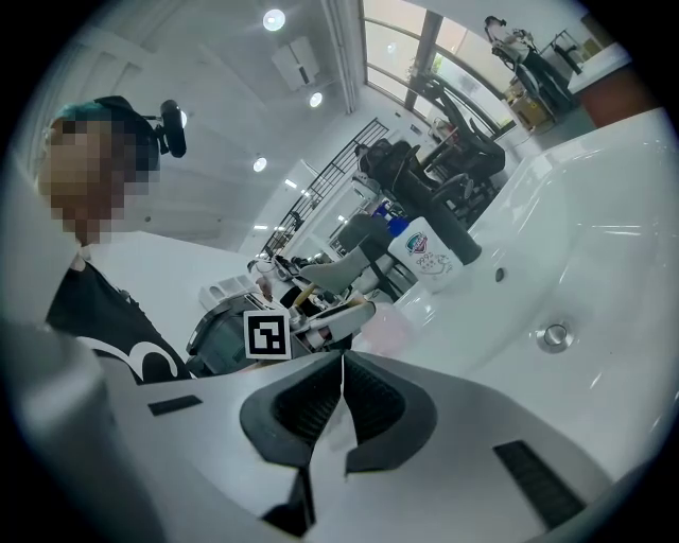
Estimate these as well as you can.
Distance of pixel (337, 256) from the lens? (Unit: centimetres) roughly 566.2 cm
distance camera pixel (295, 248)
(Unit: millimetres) roughly 5725 mm
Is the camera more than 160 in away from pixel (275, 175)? yes
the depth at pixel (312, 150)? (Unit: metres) roughly 5.148 m
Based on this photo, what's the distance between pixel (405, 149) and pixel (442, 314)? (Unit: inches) roughly 63.2 in
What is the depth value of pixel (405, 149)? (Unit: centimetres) roughly 119.8 cm
